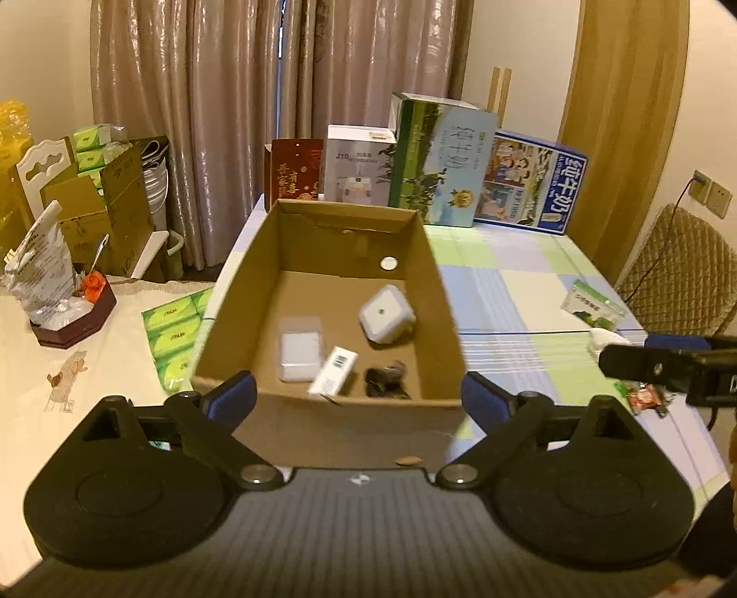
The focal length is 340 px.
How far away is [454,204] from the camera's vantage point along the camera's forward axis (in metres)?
0.724

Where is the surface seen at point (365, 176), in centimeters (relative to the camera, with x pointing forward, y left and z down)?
(66.9, -1.3, -23.1)

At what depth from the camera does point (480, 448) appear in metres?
0.068

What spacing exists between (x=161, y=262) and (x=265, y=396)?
135.2cm

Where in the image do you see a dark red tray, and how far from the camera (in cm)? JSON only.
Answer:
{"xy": [74, 318], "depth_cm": 68.8}

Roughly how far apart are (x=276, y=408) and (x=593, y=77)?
101.9 centimetres

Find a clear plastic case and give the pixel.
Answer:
[300, 350]

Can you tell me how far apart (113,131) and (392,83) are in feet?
3.986

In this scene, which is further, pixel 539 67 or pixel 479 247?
pixel 539 67

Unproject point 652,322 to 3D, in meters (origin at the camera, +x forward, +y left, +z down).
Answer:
(0.807, -0.946, 0.102)

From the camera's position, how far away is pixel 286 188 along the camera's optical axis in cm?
67.1

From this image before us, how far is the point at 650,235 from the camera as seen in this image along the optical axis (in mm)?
825

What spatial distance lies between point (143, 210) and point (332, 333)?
3.831 feet

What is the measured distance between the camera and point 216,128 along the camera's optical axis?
139.8 centimetres

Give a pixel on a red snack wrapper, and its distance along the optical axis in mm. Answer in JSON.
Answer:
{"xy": [645, 398], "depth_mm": 368}

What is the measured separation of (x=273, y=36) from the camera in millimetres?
1140

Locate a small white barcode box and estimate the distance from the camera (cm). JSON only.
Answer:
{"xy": [334, 370], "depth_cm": 36.4}

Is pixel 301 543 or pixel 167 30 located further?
pixel 167 30

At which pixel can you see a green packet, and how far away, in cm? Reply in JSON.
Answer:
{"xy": [592, 306], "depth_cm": 50.3}

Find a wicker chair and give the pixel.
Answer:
(682, 276)

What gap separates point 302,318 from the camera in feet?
1.562

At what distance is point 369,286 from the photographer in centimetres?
55.2

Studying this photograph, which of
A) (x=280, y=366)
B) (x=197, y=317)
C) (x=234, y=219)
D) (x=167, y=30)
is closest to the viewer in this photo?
(x=280, y=366)
